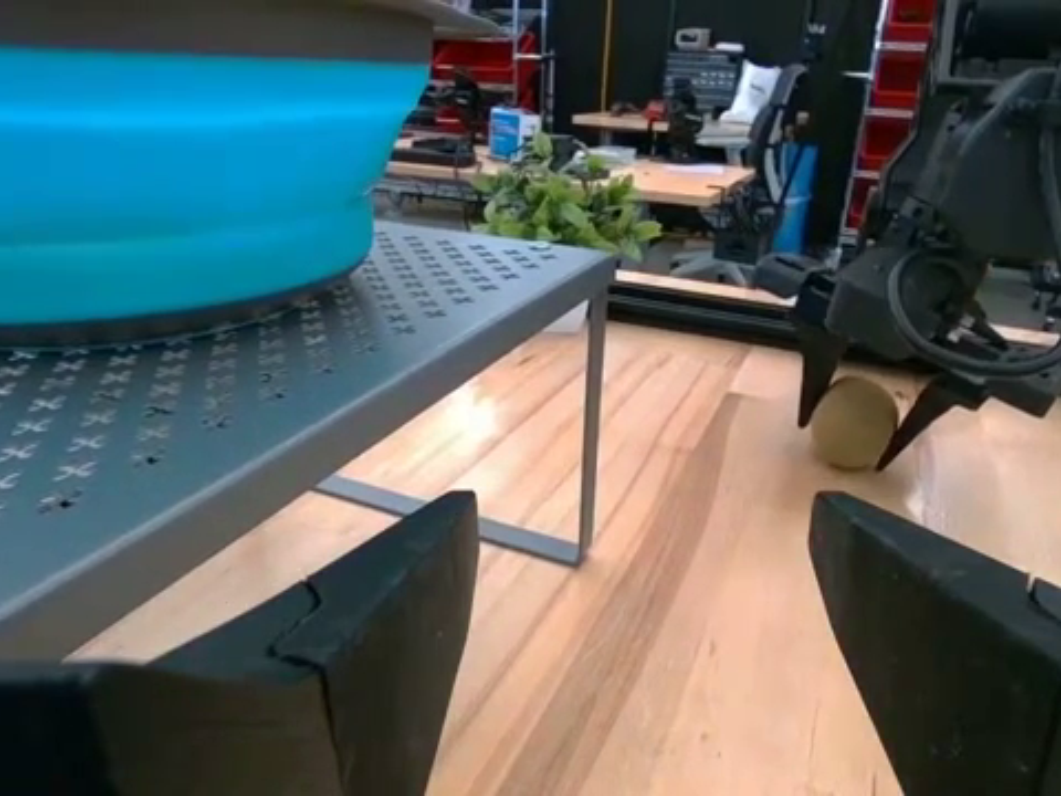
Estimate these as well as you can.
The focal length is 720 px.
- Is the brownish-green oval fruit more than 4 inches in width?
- No
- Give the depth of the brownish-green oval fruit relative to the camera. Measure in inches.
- 17.2 inches
